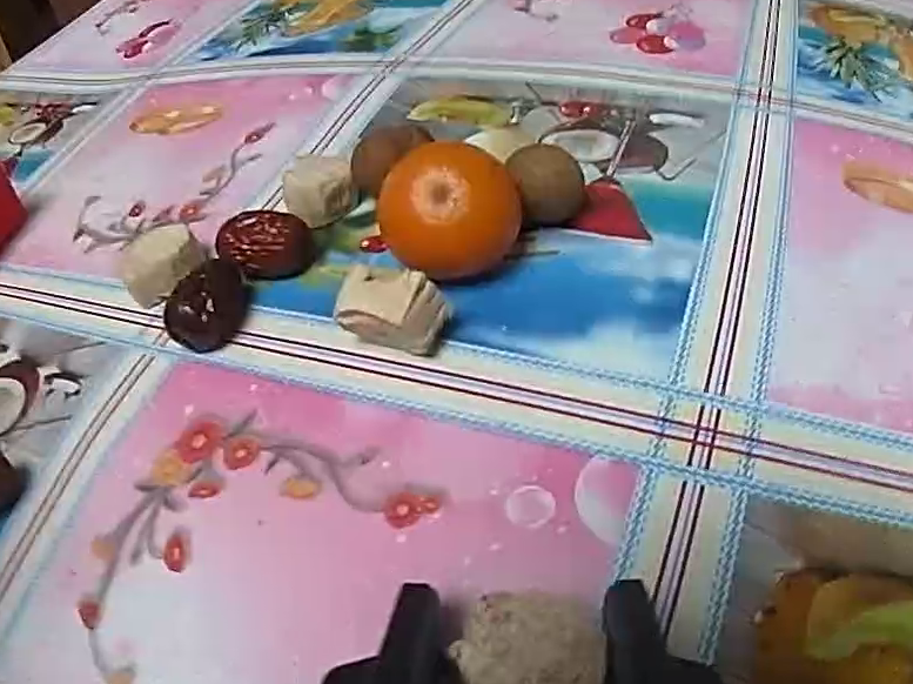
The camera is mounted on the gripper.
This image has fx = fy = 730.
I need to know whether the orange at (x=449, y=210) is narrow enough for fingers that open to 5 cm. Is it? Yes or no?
Yes.
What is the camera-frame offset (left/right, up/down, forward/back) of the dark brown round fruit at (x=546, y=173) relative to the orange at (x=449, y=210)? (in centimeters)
Right: 2.3 cm, up: 1.5 cm, forward: 1.6 cm.
